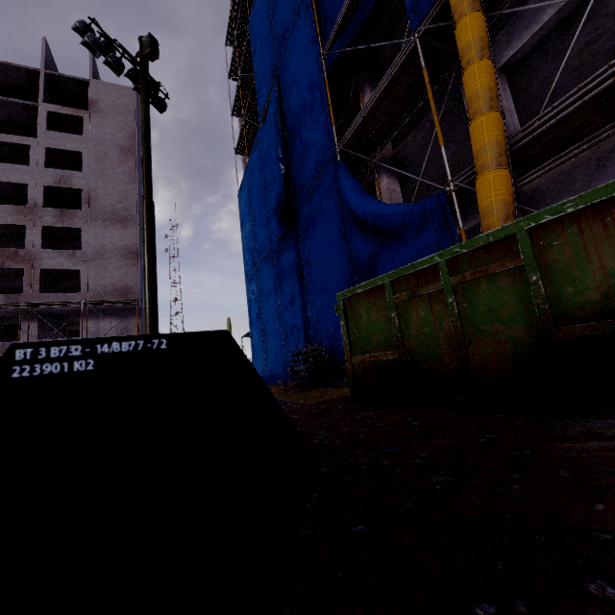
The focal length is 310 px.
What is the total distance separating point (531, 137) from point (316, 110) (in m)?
9.21

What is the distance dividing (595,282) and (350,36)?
12247 mm

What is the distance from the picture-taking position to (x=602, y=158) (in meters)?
5.69

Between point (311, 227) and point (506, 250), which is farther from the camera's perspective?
point (311, 227)

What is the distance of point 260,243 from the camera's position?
20.4m

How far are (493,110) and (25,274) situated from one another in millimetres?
34319

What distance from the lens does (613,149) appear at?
5.54 metres

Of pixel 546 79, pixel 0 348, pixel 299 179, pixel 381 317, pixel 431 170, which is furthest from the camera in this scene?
pixel 0 348

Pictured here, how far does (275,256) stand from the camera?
57.9 feet

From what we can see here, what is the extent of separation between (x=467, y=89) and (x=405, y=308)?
3.87 meters

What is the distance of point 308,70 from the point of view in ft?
41.3

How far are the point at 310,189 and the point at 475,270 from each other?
10.9 meters

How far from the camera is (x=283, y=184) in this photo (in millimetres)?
14445

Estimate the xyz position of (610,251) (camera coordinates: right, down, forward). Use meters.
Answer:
(2.32, -0.43, 2.36)

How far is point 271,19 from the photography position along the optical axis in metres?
16.7

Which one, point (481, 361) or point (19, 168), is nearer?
point (481, 361)

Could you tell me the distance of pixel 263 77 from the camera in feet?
60.3

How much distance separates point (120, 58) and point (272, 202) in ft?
27.9

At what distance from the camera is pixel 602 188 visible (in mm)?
2342

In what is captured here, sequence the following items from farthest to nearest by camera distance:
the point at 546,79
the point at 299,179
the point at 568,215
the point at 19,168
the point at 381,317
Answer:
the point at 19,168
the point at 299,179
the point at 546,79
the point at 381,317
the point at 568,215

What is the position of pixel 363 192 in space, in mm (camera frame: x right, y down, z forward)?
(1640, -3349, 8969)

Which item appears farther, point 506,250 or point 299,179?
point 299,179

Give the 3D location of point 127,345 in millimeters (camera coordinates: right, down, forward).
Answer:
(-421, 89, 718)
